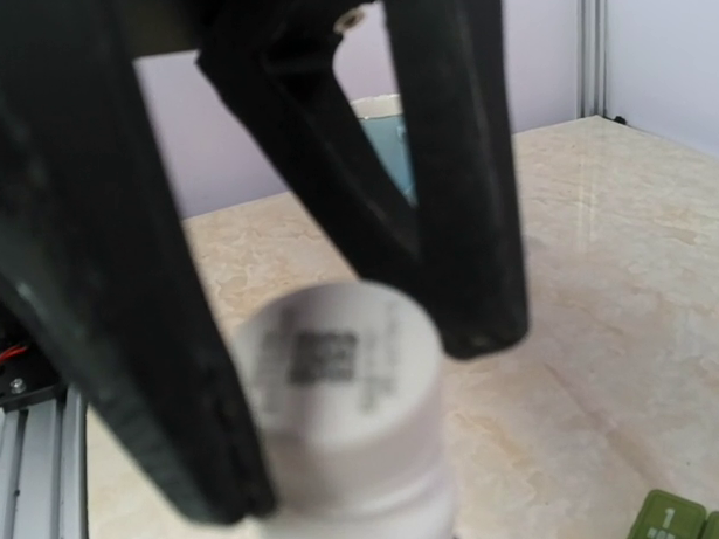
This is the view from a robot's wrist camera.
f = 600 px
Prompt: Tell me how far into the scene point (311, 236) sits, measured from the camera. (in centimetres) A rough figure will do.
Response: It's 59 centimetres away.

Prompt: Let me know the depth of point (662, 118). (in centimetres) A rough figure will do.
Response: 76 centimetres from the camera.

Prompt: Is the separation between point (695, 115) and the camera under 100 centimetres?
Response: Yes

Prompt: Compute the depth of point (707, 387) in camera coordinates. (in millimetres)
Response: Somewhere near 335 millimetres.

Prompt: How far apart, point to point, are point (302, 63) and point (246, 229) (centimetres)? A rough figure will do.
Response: I'd say 53 centimetres.

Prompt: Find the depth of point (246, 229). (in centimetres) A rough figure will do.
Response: About 62 centimetres.

